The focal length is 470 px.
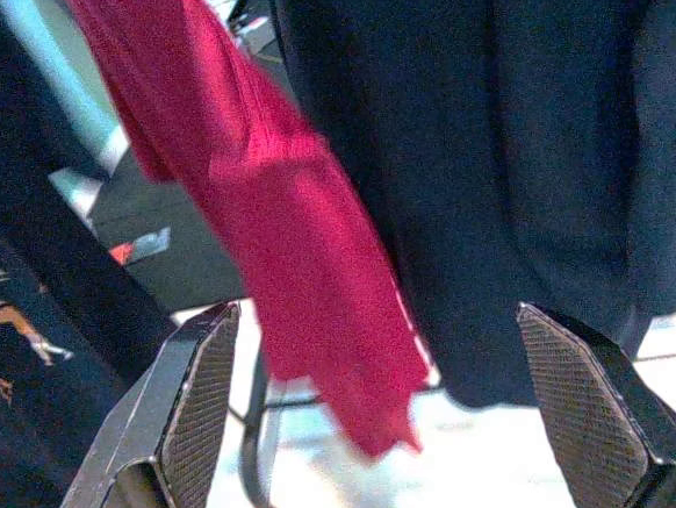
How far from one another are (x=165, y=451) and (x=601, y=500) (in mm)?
70

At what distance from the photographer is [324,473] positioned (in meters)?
0.775

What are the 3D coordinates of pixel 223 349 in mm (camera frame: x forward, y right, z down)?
(97, -23, 20)

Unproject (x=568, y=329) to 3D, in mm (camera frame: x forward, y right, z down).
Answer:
(91, 45, 15)

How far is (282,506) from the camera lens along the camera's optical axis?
0.763m

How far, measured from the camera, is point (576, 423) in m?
0.085

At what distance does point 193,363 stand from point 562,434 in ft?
0.235

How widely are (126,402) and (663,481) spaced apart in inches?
3.23

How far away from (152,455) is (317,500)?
78.0 centimetres

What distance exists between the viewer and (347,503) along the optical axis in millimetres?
736

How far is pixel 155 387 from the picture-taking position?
80mm

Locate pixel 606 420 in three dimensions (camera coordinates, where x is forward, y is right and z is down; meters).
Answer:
(0.075, 0.043, 0.027)

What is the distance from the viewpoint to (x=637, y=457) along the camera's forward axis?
0.067m

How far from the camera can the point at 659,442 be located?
6.6cm

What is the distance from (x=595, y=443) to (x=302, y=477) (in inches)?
30.98

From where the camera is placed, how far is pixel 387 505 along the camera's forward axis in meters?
0.719

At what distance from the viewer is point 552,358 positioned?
9.6 cm
